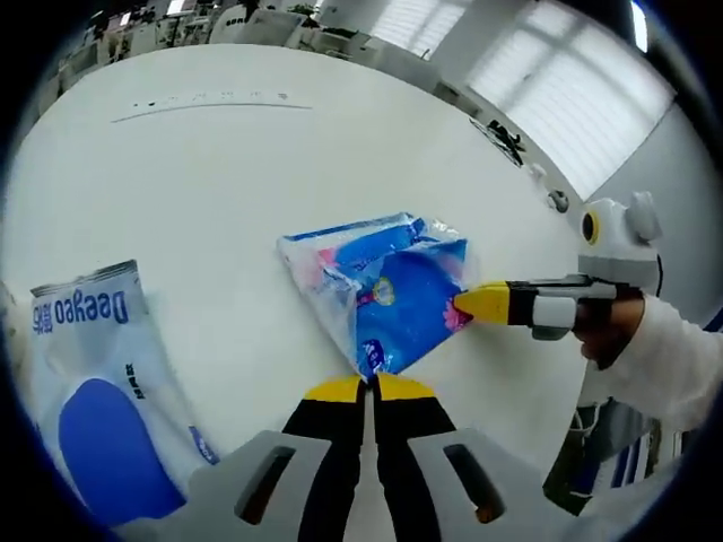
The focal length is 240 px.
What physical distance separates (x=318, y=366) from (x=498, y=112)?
105.14 inches

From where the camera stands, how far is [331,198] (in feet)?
0.644

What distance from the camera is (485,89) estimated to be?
5.825 ft

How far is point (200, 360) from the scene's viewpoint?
94 millimetres

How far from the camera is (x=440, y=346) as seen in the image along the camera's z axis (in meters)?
0.167

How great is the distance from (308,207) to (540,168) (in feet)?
5.113

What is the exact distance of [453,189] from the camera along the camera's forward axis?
32.5 centimetres

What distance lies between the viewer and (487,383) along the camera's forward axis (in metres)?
0.169

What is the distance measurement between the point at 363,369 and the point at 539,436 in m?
0.233

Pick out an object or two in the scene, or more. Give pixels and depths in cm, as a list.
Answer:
- white table [227, 192]: 15.1 cm

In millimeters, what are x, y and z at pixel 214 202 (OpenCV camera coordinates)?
(-112, -49, 142)

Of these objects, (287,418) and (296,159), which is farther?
(296,159)

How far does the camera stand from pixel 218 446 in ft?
0.245

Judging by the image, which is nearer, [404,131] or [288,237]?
[288,237]

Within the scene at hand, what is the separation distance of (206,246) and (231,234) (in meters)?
0.019

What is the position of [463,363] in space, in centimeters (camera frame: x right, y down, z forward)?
(7.5, 7.4, 16.9)

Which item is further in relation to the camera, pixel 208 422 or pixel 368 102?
pixel 368 102

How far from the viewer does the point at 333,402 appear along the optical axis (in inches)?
3.15
